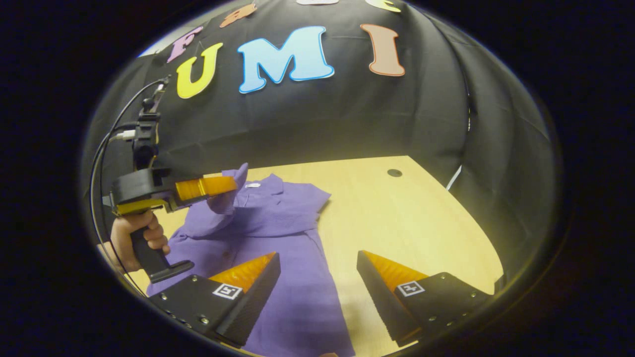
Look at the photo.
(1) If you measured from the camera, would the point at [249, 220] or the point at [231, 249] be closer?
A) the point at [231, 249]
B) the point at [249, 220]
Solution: A) the point at [231, 249]
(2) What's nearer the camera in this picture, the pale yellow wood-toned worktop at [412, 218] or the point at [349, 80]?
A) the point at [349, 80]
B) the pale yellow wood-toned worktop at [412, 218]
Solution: B) the pale yellow wood-toned worktop at [412, 218]
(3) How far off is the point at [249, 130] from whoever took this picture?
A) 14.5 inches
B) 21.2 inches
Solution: B) 21.2 inches
